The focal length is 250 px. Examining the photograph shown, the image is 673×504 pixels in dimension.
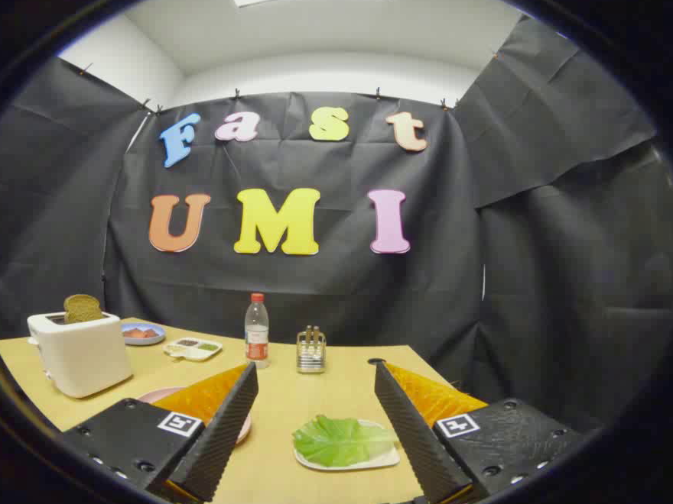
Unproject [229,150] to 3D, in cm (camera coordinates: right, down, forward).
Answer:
(-51.5, -57.2, 101.7)

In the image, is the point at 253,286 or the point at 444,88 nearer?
the point at 253,286

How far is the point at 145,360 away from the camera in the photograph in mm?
445

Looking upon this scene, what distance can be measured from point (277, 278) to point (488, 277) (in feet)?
2.950

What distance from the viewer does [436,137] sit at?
104.4 cm

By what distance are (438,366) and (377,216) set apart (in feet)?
2.704

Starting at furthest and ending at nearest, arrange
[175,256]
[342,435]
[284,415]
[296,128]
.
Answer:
[296,128] → [175,256] → [284,415] → [342,435]

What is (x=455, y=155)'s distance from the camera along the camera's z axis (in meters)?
1.032

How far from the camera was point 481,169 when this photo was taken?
0.936 m

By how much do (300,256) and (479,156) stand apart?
3.241 feet

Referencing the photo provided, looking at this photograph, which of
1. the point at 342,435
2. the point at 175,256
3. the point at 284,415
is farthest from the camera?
the point at 175,256

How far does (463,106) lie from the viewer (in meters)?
0.961

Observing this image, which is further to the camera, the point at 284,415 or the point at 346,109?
the point at 346,109

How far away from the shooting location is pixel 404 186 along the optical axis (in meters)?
1.024

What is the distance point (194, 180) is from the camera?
99.4 cm

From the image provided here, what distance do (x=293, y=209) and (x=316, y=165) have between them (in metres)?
0.258

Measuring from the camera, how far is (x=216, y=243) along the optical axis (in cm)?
96.3

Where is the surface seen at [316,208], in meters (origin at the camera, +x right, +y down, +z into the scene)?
(-0.081, -0.211, 1.017)

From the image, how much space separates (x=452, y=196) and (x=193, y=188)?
3.949 feet

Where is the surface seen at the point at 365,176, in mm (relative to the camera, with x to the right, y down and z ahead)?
(128, -383, 1033)

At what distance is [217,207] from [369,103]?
98.8 cm

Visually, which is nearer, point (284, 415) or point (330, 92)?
point (284, 415)

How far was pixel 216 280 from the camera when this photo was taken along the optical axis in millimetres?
936
